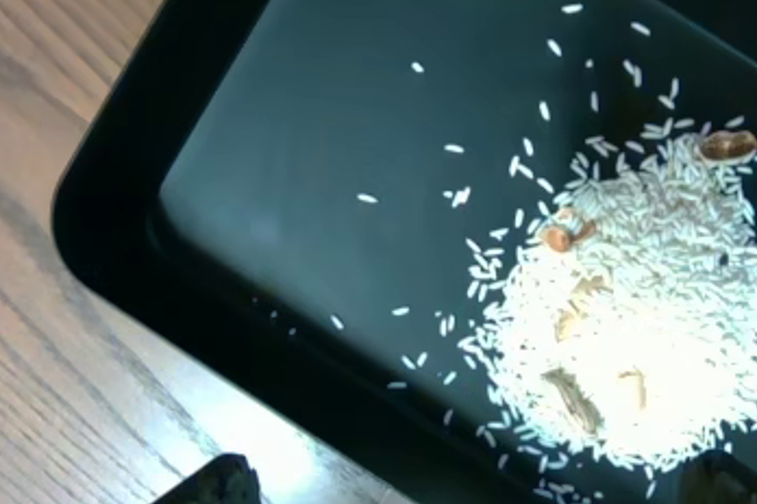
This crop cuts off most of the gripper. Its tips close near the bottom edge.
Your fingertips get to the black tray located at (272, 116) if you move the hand 7 cm left, 0 cm up and 17 cm forward.
